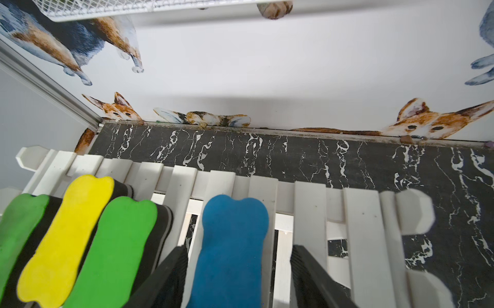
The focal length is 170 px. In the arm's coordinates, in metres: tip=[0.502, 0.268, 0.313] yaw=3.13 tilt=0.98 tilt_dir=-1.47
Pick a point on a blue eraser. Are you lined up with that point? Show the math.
Blue eraser: at (232, 239)
Spot straight below the gripper: (248, 256)
Error right in the image ≈ -0.008 m
Error up in the image ≈ 0.008 m
Image right, in the arm's axes = (cos(yaw), sin(yaw)) = (cos(3.13), sin(3.13)) = (-1.000, 0.012)
Image up, in the arm's axes = (-sin(yaw), cos(yaw)) = (-0.012, -1.000)
Move = error right × image right + error up × image up = -0.008 × (-1.000, 0.012) + 0.008 × (-0.012, -1.000) = (0.008, -0.008) m
Goal = tip + move = (0.502, 0.268) + (0.008, -0.008) = (0.510, 0.260) m
Length of the move = √(0.008² + (-0.008)²) = 0.011 m
Lined up (within 0.02 m)? 0.011 < 0.02, so yes
